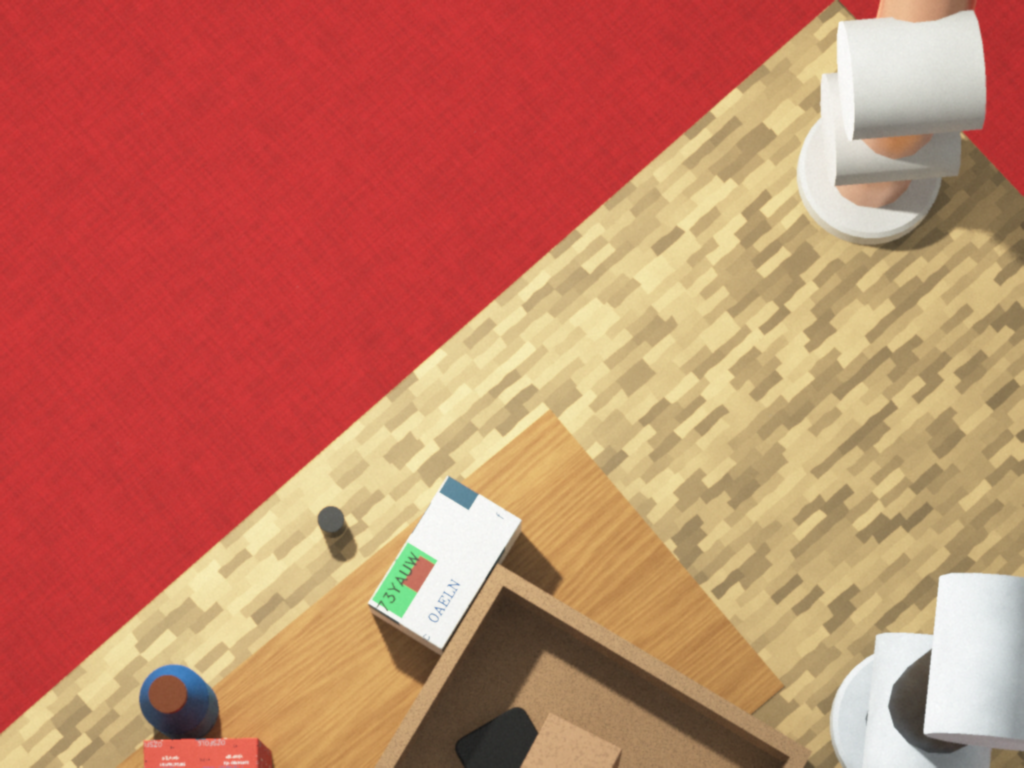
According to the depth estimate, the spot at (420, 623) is 2.93 metres from the camera.
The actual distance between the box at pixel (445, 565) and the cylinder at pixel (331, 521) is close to 0.11 metres.
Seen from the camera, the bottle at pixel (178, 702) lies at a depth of 2.83 metres.
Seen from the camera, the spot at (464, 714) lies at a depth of 2.99 metres.
